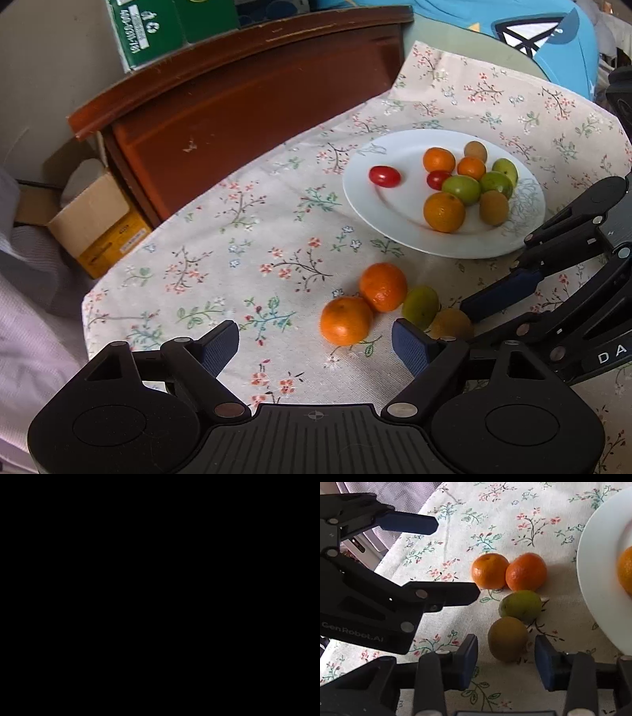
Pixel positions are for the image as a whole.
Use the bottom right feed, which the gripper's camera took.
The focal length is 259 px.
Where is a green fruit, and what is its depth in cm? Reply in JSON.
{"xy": [520, 604], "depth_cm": 17.6}
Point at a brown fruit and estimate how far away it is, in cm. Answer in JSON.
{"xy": [508, 638], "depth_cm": 14.1}
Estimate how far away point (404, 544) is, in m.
0.32
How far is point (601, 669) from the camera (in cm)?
8.7
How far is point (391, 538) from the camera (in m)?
0.60
